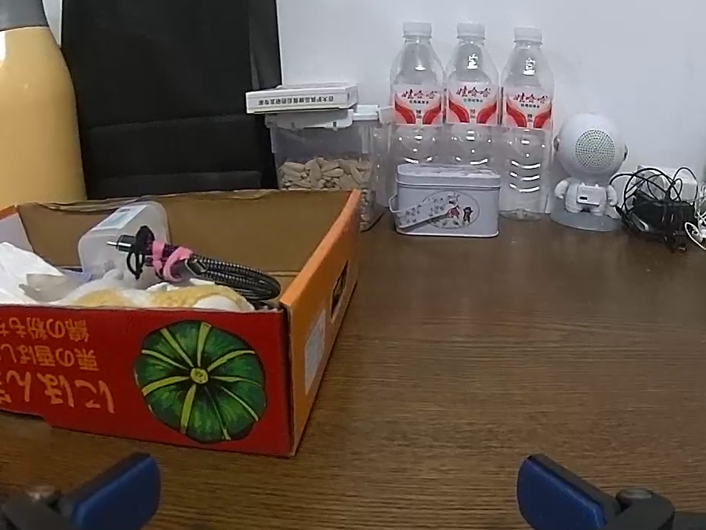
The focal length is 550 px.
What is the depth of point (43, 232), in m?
0.453
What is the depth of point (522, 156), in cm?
57.3
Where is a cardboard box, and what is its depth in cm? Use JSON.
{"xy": [238, 387], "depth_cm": 21.7}
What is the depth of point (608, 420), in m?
0.248
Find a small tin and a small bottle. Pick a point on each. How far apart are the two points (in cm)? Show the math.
Small tin: at (440, 200), depth ~ 52.4 cm
Small bottle: at (473, 83), depth ~ 55.5 cm
Difference across the image ~ 15.4 cm
Depth difference = 55.5 - 52.4 = 3.1 cm
Straight-line distance = sqrt(difference across the image**2 + depth difference**2) = sqrt(15.4**2 + 3.1**2) = 15.7 cm
